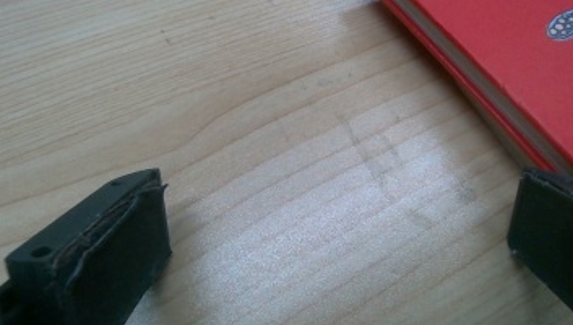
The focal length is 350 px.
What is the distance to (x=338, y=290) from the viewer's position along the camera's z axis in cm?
9.1

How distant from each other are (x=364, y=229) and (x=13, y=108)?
12.3cm

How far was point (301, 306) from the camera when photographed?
0.296 feet

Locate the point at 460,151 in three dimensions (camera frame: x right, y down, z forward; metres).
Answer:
(0.054, -0.003, 0.106)

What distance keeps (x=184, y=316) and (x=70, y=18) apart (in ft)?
0.40

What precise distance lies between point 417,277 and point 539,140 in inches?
1.88

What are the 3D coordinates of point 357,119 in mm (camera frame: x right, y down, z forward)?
(23, -14, 113)

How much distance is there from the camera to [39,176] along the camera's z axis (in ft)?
0.36

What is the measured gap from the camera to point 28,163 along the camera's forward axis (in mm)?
113

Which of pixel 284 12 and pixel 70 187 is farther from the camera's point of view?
pixel 284 12

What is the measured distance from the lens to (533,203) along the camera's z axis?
71 millimetres

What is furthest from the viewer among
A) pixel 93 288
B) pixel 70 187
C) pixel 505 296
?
pixel 70 187

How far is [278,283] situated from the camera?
93 mm

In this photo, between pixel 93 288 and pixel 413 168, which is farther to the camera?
pixel 413 168

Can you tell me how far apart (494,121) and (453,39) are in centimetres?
2.7

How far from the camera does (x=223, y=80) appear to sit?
0.403 ft

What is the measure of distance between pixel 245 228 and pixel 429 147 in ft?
0.20

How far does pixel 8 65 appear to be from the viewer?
13.0 centimetres

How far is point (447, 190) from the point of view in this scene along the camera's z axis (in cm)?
10.1

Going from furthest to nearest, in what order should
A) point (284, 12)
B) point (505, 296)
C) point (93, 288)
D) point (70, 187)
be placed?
point (284, 12)
point (70, 187)
point (505, 296)
point (93, 288)

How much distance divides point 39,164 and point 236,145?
61mm

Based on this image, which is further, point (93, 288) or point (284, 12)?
point (284, 12)

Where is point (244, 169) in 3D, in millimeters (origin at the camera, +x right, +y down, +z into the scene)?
(-13, 2, 108)
